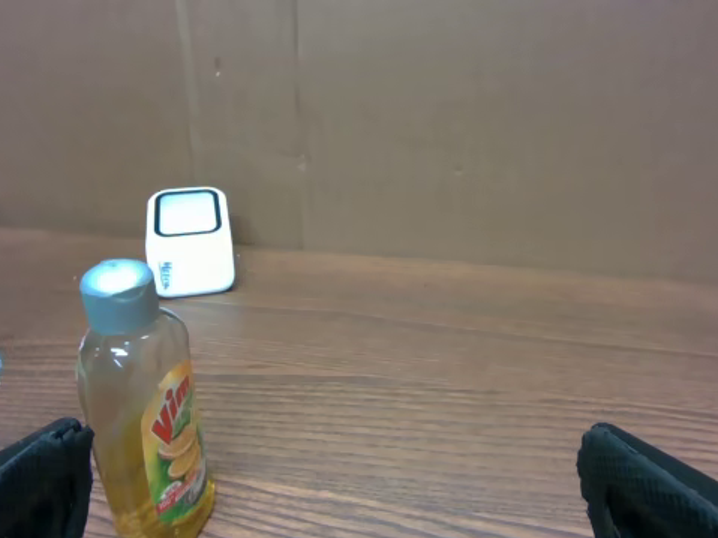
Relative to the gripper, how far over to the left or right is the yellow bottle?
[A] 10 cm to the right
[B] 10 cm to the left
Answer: B
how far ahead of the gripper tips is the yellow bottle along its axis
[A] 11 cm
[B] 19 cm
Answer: A
